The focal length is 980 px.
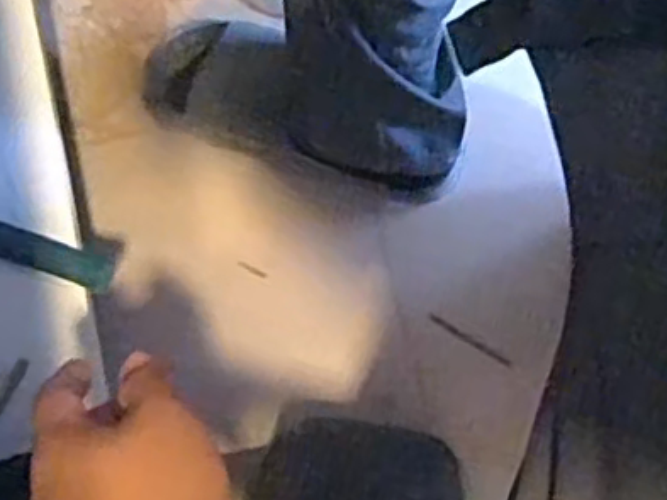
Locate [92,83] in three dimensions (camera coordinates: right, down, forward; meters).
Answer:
(-0.221, -0.153, 0.875)

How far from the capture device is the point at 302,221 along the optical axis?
872 millimetres

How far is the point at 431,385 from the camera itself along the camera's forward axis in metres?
0.850

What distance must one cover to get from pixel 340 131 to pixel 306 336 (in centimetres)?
19.3

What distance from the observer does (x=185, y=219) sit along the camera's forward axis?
0.865m

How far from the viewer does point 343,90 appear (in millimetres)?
733

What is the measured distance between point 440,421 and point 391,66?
312 mm

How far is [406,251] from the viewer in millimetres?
865

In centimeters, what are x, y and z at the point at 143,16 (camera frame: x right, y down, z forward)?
(-17.8, -21.9, 88.7)

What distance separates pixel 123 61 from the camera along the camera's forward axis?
88.0cm

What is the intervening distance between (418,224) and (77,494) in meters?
0.518

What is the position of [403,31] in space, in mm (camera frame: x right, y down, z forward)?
(48, -155, 678)

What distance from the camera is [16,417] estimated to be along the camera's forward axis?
25.50 inches

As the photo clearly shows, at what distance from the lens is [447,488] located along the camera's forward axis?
2.355 feet

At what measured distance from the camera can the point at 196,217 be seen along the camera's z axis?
0.868 m
